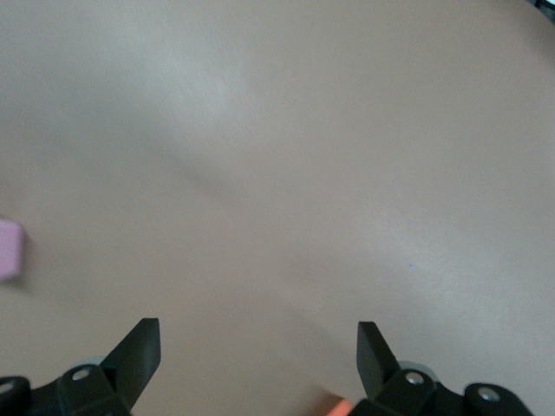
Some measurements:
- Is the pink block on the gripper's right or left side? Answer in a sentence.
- I'd say left.
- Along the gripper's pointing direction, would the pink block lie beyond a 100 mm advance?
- Yes
